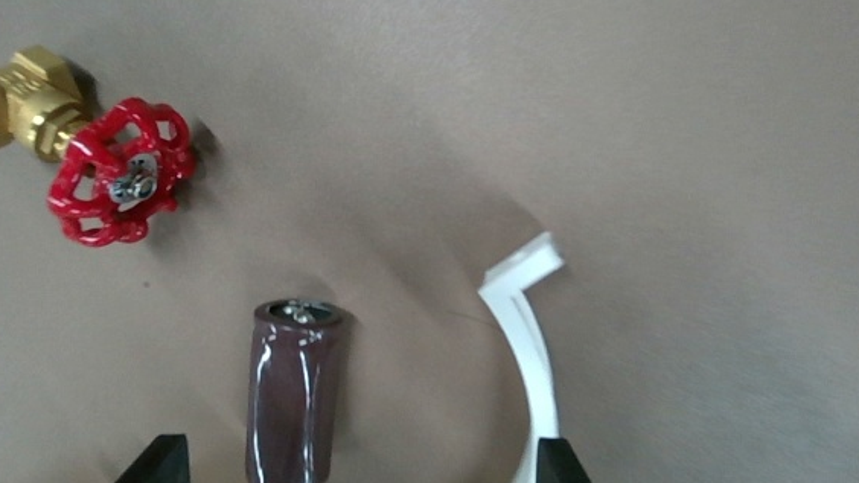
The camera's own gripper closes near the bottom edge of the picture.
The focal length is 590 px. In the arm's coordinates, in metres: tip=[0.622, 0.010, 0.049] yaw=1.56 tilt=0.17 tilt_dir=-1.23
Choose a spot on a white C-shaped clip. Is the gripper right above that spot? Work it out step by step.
White C-shaped clip: pixel (541, 401)
Going straight down, the gripper lands at: (392, 397)
Offset right in the image ≈ 0.051 m
Offset up in the image ≈ 0.012 m
Image right, in the arm's axes = (cos(yaw), sin(yaw)) = (cos(1.56), sin(1.56)) = (0.011, 1.000)
Image up, in the arm's axes = (-sin(yaw), cos(yaw)) = (-1.000, 0.011)
Move = offset right × image right + offset up × image up = 0.051 × (0.011, 1.000) + 0.012 × (-1.000, 0.011) = (-0.011, 0.051) m
New position = tip + move = (0.622, 0.010) + (-0.011, 0.051) = (0.611, 0.061) m
Distance to move = √((-0.011)² + 0.051²) = 0.052 m
Lined up (within 0.02 m)? 0.052 ≥ 0.02, so no
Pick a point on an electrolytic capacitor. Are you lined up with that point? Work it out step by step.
Electrolytic capacitor: pixel (297, 395)
Going straight down, the gripper lands at: (392, 397)
Offset right in the image ≈ -0.027 m
Offset up in the image ≈ 0.009 m
Image right, in the arm's axes = (cos(yaw), sin(yaw)) = (cos(1.56), sin(1.56)) = (0.011, 1.000)
Image up, in the arm's axes = (-sin(yaw), cos(yaw)) = (-1.000, 0.011)
Move = offset right × image right + offset up × image up = -0.027 × (0.011, 1.000) + 0.009 × (-1.000, 0.011) = (-0.009, -0.027) m
New position = tip + move = (0.622, 0.010) + (-0.009, -0.027) = (0.613, -0.017) m
Distance to move = √((-0.009)² + (-0.027)²) = 0.028 m
Lined up (within 0.02 m)? 0.028 ≥ 0.02, so no
